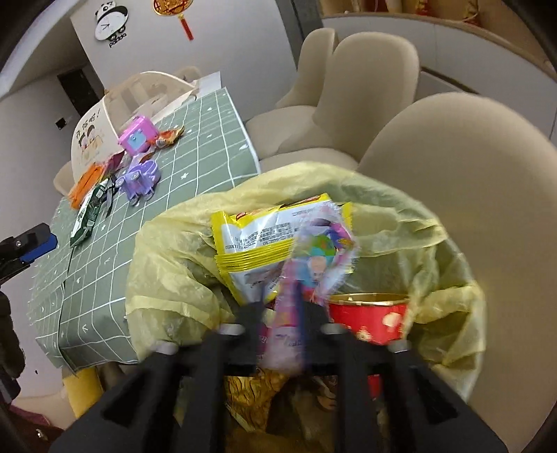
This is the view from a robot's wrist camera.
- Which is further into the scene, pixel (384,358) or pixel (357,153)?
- Pixel (357,153)
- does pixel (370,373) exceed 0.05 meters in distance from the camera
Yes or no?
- Yes
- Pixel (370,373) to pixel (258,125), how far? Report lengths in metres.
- 1.149 meters
